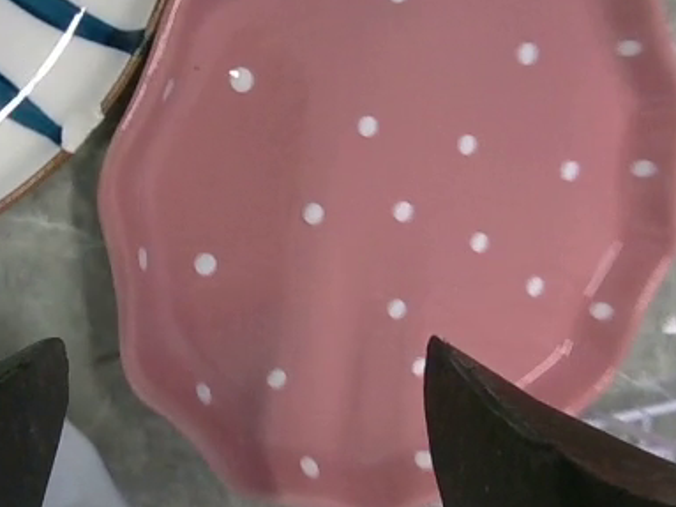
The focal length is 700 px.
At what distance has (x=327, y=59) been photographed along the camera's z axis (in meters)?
0.195

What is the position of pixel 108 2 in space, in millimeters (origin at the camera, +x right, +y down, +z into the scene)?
(-55, -60, 162)

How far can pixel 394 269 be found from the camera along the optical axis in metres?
0.223

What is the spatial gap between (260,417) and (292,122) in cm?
8.9

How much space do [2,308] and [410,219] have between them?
12.3cm

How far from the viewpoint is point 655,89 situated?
0.239 m

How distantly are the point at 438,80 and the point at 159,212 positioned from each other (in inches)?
3.62

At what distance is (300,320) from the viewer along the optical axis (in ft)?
0.697

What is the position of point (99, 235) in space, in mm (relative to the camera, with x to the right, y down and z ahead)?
(-66, -5, 187)

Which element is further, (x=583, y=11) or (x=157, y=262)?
(x=583, y=11)

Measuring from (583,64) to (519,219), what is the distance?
0.176ft

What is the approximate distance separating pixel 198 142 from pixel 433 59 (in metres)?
0.075

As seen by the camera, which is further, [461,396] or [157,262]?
[157,262]

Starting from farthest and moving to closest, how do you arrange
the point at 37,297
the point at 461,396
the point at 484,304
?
the point at 484,304 → the point at 37,297 → the point at 461,396

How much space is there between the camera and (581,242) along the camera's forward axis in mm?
253

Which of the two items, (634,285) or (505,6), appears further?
(634,285)

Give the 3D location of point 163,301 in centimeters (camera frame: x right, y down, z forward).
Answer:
(-4.8, 1.3, 18.6)

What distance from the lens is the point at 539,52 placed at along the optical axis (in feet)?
0.740

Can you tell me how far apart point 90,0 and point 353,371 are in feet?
0.437

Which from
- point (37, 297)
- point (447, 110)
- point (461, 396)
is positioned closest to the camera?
point (461, 396)

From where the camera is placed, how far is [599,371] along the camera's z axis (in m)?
0.257

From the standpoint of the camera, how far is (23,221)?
17.7 centimetres

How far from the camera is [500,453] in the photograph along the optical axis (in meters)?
0.100
